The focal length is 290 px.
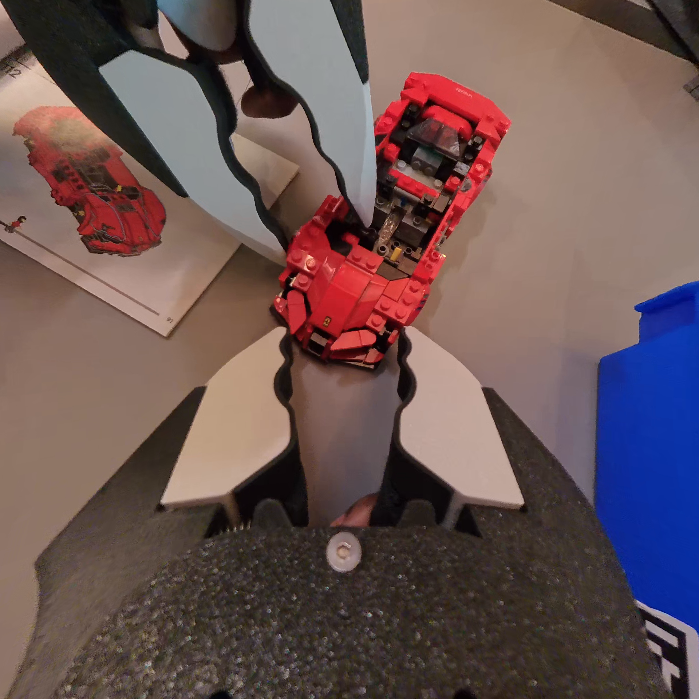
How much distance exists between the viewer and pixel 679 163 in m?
0.215

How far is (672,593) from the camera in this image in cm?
10.3

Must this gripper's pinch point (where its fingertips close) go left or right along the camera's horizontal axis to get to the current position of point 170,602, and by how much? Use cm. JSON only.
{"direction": "left", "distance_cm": 2.5}

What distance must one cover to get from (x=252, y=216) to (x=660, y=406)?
193mm

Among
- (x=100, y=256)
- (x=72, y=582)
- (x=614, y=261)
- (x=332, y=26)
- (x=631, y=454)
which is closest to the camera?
(x=72, y=582)

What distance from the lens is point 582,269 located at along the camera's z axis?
0.182 meters

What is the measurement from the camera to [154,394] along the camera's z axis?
140 millimetres

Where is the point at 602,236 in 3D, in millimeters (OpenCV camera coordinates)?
(164, -74, 190)

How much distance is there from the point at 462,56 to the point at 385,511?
0.314m

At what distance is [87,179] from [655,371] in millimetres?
303

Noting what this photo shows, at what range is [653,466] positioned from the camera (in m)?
0.120

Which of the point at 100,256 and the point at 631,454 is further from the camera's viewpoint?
the point at 100,256

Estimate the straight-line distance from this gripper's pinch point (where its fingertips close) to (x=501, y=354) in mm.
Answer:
89

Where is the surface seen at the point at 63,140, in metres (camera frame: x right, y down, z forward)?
(-0.164, -0.120, 0.168)

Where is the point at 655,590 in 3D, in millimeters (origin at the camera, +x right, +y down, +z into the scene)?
(113, 89, 108)

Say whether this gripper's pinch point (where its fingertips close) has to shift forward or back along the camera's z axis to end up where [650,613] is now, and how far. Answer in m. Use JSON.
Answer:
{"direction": "back", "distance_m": 0.038}

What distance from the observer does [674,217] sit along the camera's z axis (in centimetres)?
20.1

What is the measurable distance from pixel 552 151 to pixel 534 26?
0.129 metres

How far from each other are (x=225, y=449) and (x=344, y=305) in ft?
0.271

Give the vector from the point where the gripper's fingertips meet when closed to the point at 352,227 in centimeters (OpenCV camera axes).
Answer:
(0.3, -5.4, 0.7)

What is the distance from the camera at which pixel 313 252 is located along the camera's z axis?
0.139 meters

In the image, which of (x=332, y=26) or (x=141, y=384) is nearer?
(x=332, y=26)

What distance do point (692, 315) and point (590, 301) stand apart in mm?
58

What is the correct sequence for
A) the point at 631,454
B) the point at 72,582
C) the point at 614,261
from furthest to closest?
the point at 614,261, the point at 631,454, the point at 72,582

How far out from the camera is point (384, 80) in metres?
0.207

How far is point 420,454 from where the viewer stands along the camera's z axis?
0.071 metres

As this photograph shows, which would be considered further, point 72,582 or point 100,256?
point 100,256
